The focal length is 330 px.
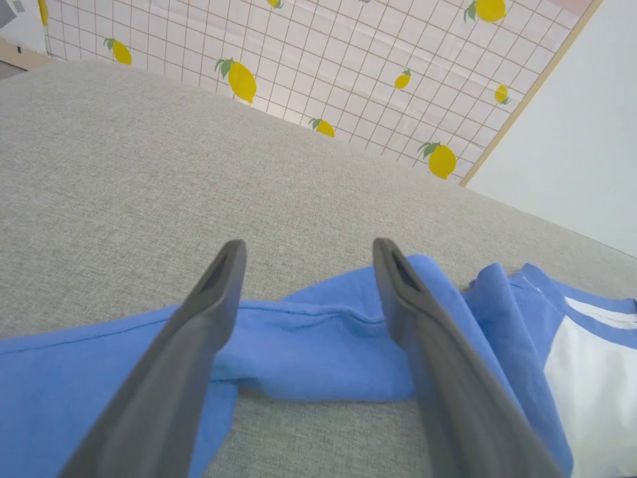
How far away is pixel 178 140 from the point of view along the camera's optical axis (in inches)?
10.64

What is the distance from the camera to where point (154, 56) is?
2.643ft

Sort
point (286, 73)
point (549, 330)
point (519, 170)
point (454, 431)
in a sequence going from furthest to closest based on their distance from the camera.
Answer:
point (519, 170) > point (286, 73) > point (549, 330) > point (454, 431)

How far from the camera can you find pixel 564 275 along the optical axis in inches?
12.94

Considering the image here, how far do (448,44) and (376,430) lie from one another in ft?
2.697

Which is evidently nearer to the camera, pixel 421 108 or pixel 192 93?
pixel 192 93

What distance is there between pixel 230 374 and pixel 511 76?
895 mm

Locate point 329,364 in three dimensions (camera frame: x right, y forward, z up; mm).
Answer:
(5, 164, -62)

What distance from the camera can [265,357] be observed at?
0.155 m

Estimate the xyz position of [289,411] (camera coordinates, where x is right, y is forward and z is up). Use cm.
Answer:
(-1.3, 15.2, -8.0)

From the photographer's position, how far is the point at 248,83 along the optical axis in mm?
828

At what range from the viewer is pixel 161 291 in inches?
6.71

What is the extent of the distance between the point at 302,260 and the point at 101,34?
0.971 metres

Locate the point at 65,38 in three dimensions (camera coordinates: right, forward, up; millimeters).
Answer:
(-691, 794, 550)

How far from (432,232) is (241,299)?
19.1 centimetres

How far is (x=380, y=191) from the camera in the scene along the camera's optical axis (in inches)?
12.67

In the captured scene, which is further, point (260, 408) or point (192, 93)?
point (192, 93)

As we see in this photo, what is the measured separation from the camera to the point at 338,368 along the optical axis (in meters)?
0.164

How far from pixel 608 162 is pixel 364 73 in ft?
2.753

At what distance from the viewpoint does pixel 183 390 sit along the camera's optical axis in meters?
0.063

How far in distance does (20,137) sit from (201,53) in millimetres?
706

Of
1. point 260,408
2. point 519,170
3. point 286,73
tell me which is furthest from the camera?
point 519,170

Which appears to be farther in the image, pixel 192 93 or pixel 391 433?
pixel 192 93
